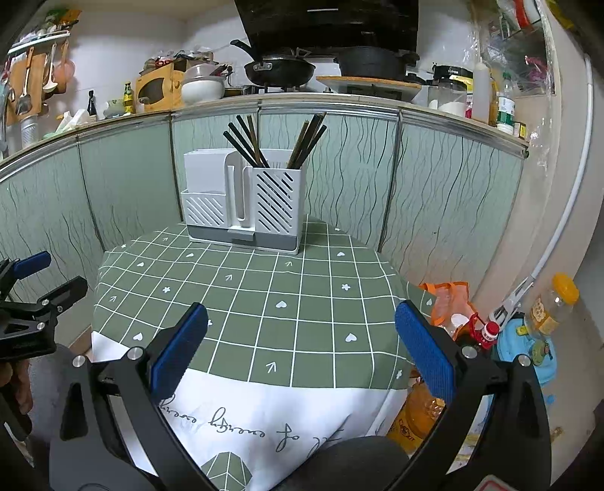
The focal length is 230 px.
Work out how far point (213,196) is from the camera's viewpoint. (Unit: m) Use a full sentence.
Relative to the camera, point (213,196) sits at a depth of 0.404 m.
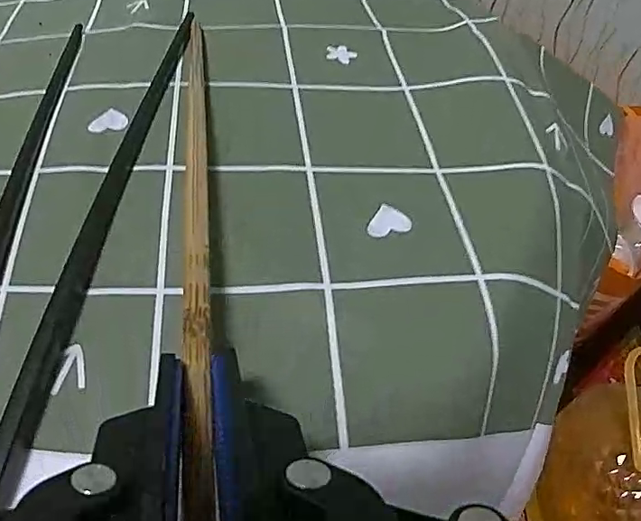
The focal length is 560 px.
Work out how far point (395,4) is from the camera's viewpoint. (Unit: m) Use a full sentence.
Relative to the camera, point (395,4) sits at a depth of 0.282 m.
